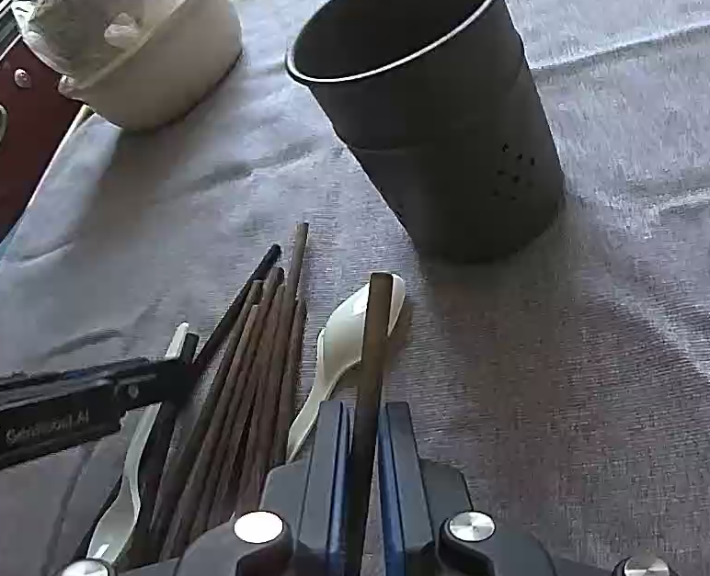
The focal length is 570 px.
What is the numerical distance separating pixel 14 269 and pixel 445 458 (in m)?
0.446

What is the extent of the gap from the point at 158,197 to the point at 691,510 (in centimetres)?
37.5

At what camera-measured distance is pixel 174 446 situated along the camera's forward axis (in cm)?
24.9

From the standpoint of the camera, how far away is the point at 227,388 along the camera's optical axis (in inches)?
9.86

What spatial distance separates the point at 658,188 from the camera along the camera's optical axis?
0.668ft

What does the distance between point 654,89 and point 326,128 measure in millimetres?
191

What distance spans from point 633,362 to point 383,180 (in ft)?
0.364

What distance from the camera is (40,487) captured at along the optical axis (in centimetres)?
28.2

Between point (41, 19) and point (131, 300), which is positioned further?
point (41, 19)

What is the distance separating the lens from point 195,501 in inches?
8.85

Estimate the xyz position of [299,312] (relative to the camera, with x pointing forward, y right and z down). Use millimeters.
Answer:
(257, -25, 11)

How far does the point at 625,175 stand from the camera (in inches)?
8.46

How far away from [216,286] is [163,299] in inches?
1.66

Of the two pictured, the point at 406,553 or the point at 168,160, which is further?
the point at 168,160

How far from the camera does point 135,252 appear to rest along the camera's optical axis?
0.363 metres

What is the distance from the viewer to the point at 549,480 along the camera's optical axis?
168 mm

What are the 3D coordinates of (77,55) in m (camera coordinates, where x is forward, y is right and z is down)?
(0.386, -0.223, -0.184)

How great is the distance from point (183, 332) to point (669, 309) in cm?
23.2

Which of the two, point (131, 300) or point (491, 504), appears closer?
point (491, 504)

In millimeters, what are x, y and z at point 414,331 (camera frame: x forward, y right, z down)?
(224, 24, 17)

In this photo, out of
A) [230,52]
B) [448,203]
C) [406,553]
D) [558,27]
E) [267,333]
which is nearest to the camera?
[406,553]

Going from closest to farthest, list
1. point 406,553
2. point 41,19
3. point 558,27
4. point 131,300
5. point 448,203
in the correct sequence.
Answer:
point 406,553, point 448,203, point 558,27, point 131,300, point 41,19

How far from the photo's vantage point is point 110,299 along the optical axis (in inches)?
13.66
